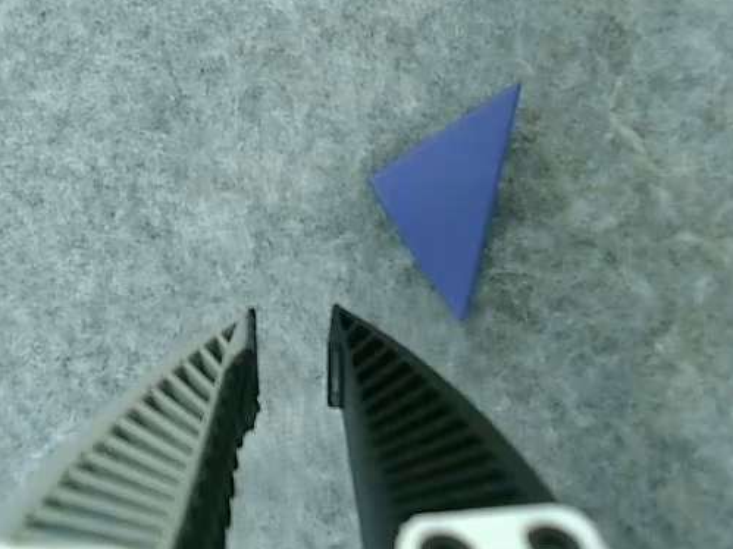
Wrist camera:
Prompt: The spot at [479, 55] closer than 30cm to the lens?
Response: Yes.

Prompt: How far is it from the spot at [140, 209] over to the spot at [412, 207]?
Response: Best guess: 7.7cm.

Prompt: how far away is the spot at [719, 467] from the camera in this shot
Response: 19.2cm or so.

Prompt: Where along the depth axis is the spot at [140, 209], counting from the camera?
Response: I'd say 18.5cm.

